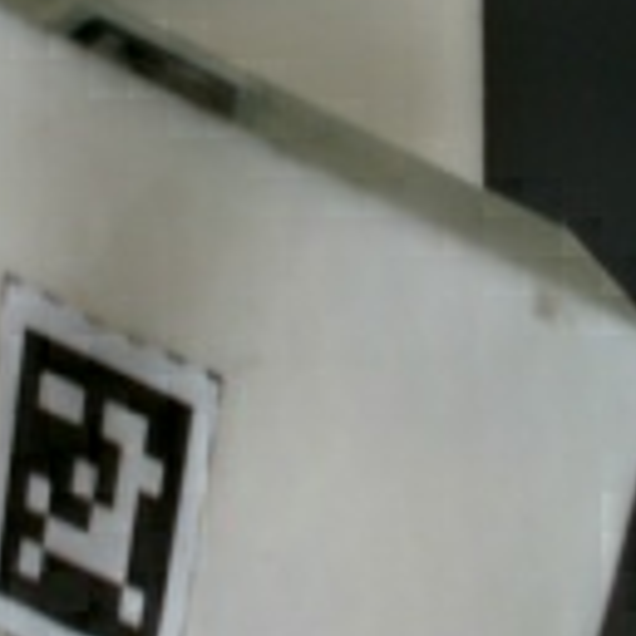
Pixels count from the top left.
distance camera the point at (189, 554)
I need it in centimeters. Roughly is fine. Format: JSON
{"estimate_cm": 9}
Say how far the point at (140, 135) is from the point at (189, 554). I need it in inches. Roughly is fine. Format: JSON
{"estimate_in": 1}
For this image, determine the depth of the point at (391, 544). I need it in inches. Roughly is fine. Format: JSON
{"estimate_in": 4}
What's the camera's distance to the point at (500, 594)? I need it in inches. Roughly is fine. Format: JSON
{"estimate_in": 4}
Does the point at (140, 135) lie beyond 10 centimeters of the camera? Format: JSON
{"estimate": false}
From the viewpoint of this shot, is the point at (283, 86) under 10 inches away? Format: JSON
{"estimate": true}
